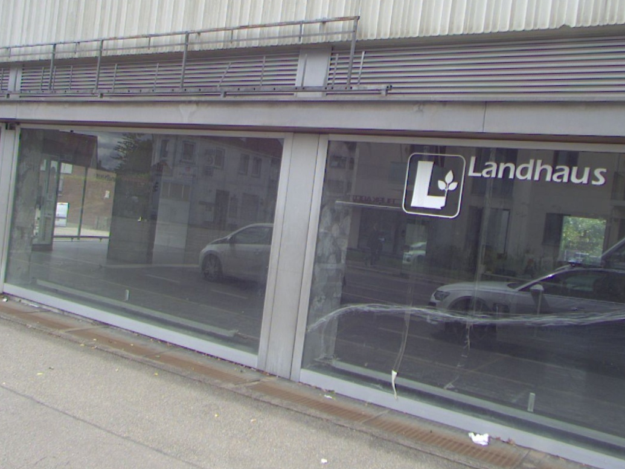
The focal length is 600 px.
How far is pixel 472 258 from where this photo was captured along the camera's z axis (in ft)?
33.0

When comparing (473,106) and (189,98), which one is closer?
(473,106)

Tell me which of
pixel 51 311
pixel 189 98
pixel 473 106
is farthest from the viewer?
pixel 51 311

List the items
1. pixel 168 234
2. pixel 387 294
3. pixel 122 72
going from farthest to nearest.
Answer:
pixel 168 234 → pixel 387 294 → pixel 122 72

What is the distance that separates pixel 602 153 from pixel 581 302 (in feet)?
35.9

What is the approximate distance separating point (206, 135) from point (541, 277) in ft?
21.0

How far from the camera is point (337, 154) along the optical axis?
5.73 m

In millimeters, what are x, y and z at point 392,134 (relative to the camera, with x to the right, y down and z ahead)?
(684, -826, 5150)

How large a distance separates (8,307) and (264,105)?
4499 millimetres

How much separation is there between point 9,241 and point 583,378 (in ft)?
24.7

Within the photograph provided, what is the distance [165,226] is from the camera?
65.2 feet

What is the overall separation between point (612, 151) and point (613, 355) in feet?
18.9

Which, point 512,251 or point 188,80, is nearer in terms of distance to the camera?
point 188,80

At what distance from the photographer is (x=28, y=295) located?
7.80 m

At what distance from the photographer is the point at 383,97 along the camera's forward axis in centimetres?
492

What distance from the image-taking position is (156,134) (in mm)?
6693

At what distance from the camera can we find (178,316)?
7.31m

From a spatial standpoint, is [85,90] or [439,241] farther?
[439,241]

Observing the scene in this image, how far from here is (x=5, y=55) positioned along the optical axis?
26.7 ft

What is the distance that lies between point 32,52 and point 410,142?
553 centimetres

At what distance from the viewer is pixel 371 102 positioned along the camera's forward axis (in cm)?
491

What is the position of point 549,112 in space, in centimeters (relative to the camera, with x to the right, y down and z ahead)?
(166, -83, 423)

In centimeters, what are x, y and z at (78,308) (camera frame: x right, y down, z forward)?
(-289, 88, 728)
